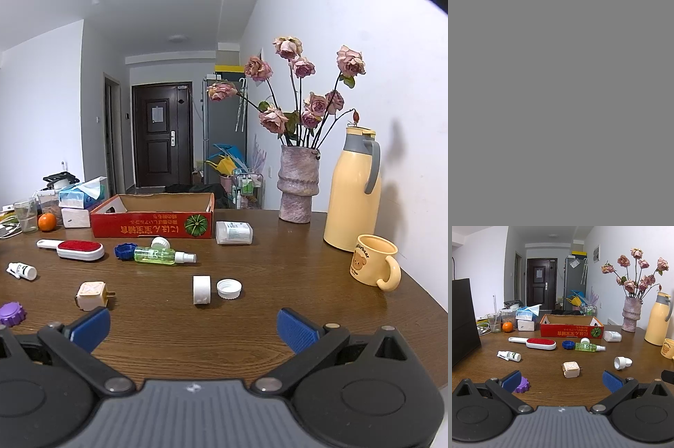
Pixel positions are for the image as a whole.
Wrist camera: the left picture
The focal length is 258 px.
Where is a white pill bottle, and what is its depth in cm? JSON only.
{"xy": [233, 233], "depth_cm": 59.3}
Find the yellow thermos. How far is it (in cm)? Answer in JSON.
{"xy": [354, 193], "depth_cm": 51.4}
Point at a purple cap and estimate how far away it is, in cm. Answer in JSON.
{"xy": [10, 314], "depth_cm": 33.3}
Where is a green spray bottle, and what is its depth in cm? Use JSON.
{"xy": [161, 256], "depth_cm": 51.4}
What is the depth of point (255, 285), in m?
0.451
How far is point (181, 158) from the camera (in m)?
4.765
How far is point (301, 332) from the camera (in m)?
0.103
